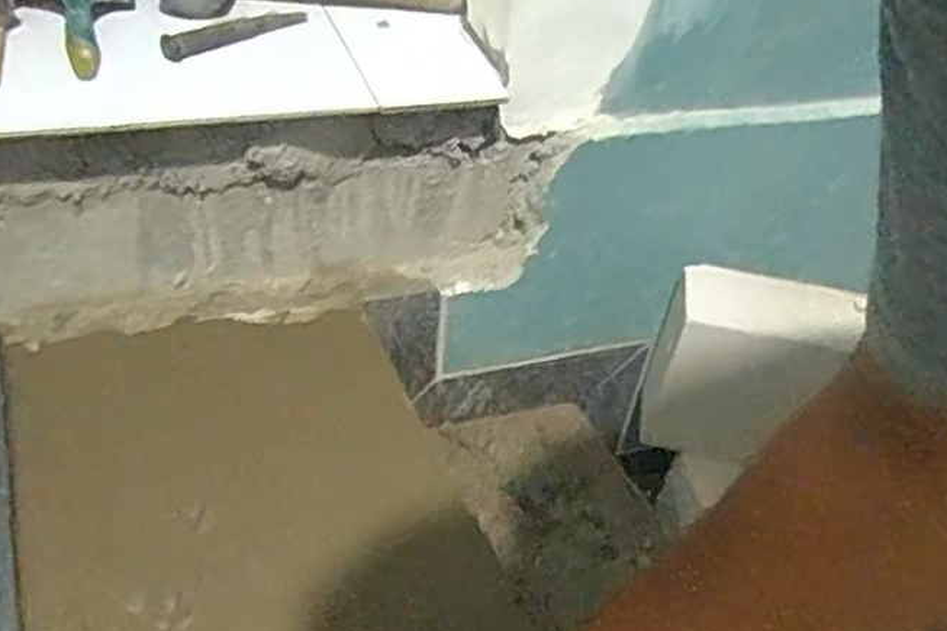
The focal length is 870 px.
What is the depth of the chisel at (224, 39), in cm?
79.3
